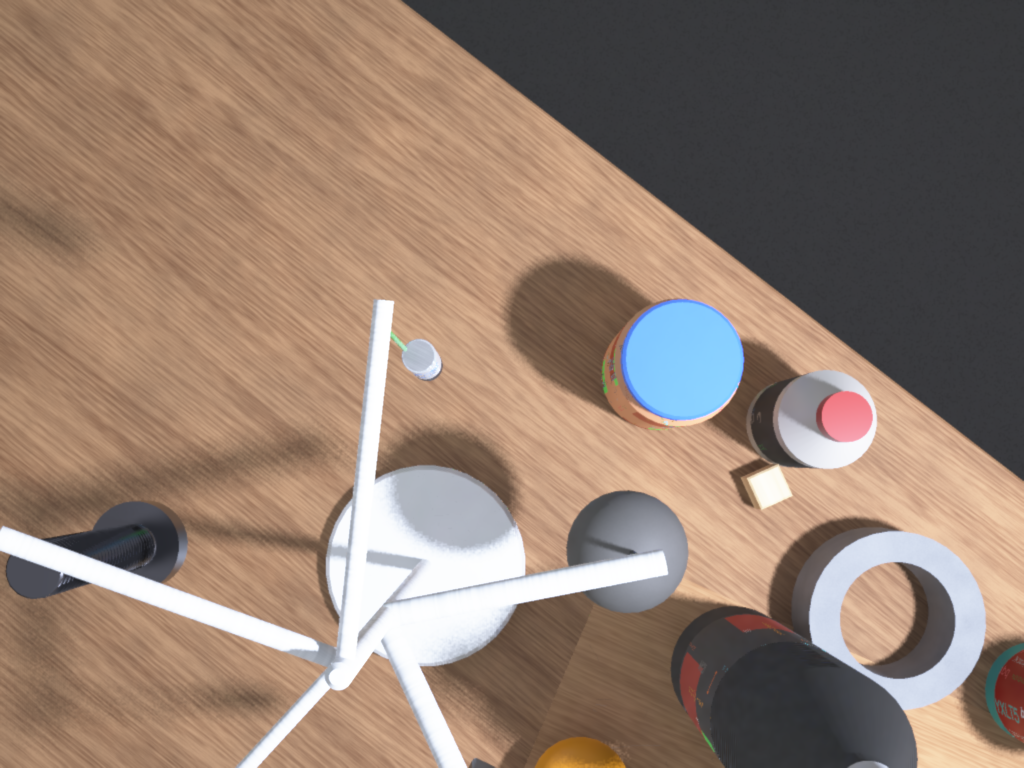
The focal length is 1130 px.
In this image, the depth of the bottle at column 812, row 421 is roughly 0.680 metres.
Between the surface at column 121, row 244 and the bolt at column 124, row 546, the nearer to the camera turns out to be the bolt at column 124, row 546.
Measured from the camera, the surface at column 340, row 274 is 0.804 metres away.
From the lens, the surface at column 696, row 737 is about 0.783 metres away.
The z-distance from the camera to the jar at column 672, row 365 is 0.675 metres.
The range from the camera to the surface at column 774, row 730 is 0.538 metres.
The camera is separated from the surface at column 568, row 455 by 0.796 metres.
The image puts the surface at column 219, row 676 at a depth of 0.785 metres.
